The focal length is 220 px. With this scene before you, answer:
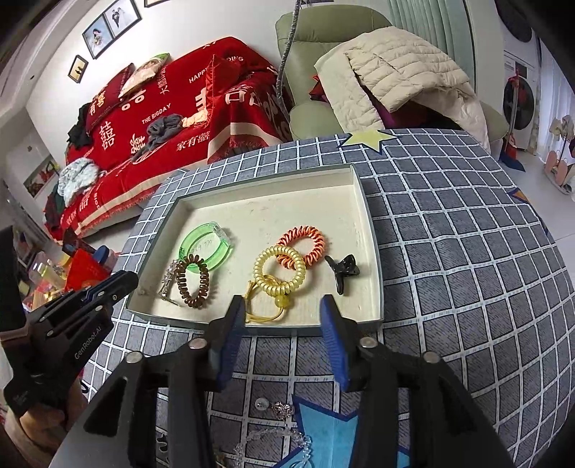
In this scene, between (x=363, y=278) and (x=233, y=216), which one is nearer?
(x=363, y=278)

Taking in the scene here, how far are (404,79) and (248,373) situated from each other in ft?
2.26

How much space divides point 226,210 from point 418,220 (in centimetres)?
27.5

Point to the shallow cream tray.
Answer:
(370, 252)

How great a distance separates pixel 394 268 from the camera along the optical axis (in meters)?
0.20

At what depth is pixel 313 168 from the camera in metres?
0.29

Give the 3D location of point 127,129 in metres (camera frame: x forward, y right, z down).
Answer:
(1.333, -1.291, -0.976)

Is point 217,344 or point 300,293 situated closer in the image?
point 217,344

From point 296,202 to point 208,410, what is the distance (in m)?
0.28

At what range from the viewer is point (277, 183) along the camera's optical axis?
31.1 cm

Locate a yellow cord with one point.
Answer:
(264, 306)

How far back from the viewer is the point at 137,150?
139.9 centimetres

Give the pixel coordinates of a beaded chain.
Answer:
(277, 432)

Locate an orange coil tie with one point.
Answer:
[304, 245]

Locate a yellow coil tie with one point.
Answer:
(279, 268)

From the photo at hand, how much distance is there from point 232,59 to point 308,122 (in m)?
0.96

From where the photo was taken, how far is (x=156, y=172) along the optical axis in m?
1.04

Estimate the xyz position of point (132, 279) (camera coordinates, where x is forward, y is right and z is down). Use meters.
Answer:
(0.177, -0.144, 0.032)

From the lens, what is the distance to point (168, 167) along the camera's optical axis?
1.02 meters

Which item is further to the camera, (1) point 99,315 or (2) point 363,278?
(2) point 363,278

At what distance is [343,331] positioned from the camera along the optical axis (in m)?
0.08

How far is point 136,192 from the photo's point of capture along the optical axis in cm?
113.0
